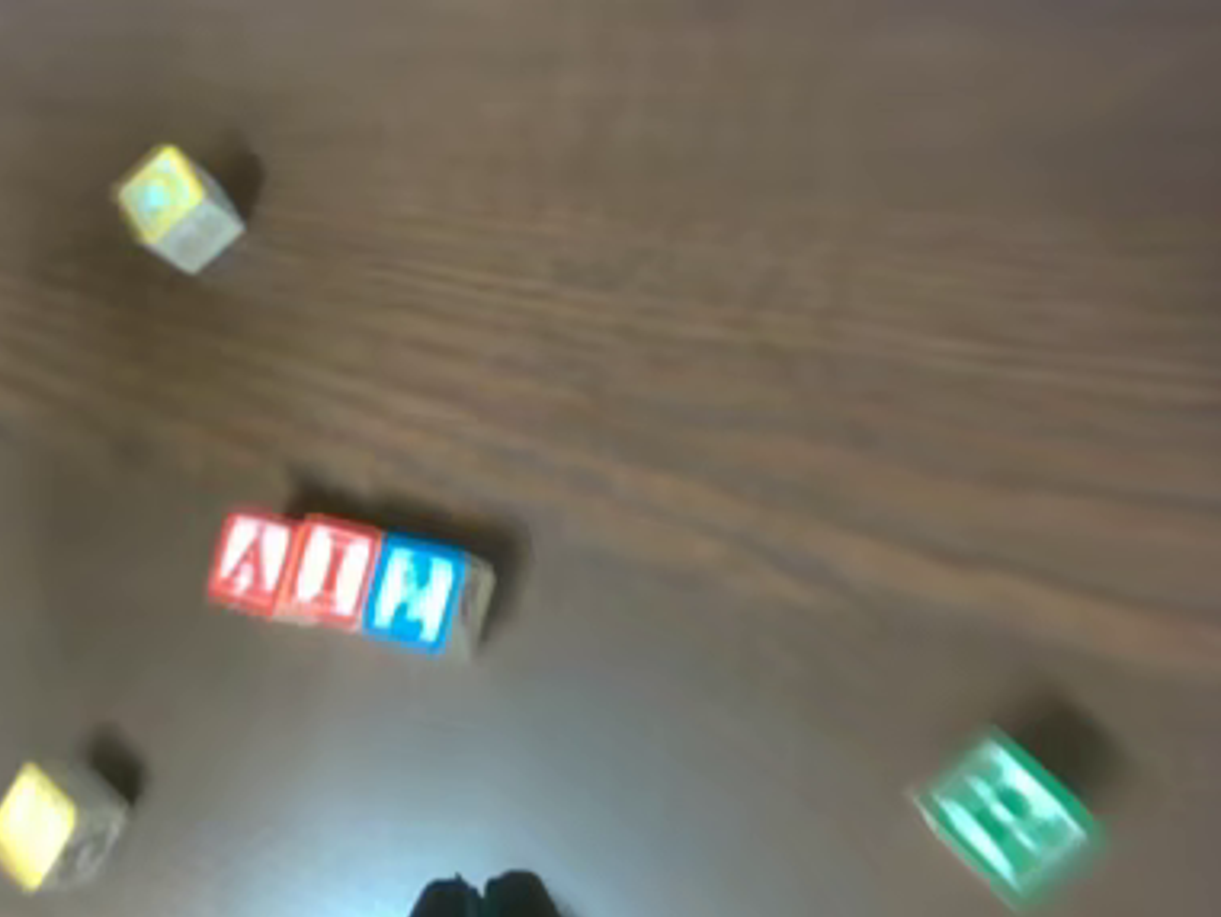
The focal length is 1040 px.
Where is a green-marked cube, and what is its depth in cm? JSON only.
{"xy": [1007, 816], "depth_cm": 26.3}
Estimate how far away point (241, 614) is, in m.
0.39
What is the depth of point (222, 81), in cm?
42.3
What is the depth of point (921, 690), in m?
0.30
